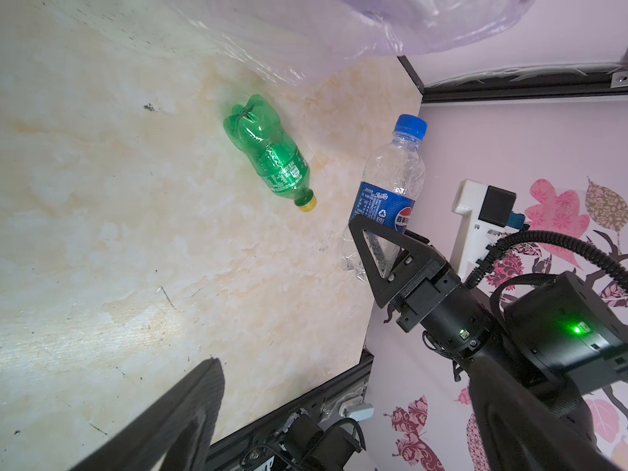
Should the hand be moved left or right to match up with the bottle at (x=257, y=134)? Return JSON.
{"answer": "left"}

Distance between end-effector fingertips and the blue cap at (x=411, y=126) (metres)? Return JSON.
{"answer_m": 0.216}

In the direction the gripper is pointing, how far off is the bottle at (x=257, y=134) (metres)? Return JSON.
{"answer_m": 0.253}

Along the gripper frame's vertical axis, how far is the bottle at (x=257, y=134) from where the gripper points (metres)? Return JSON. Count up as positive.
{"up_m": 0.039}

